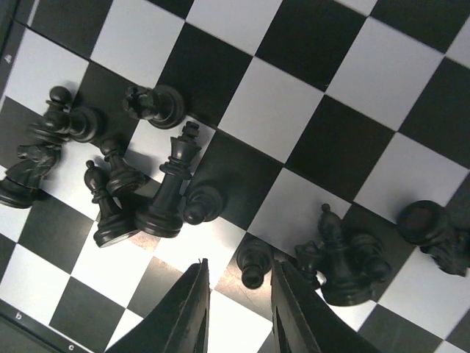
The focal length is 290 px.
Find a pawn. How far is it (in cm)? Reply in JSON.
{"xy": [116, 227], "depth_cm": 11.4}
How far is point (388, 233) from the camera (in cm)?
11.6
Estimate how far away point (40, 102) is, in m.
0.129
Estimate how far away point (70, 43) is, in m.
0.123
